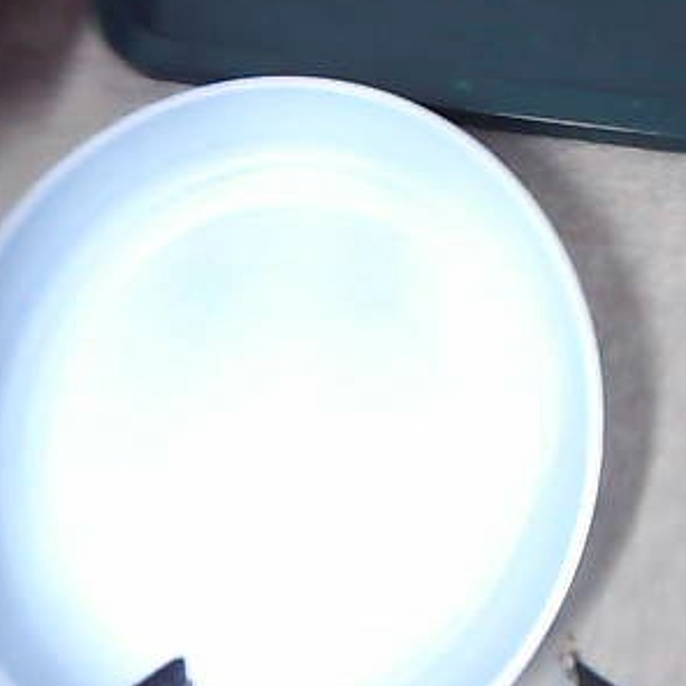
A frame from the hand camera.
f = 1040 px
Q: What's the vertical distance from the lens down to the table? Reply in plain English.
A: The lens's height over the table is 27.9 centimetres.
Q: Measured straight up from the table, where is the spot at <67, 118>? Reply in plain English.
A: Relative to the table, the height of the spot at <67, 118> is 0.0 centimetres.
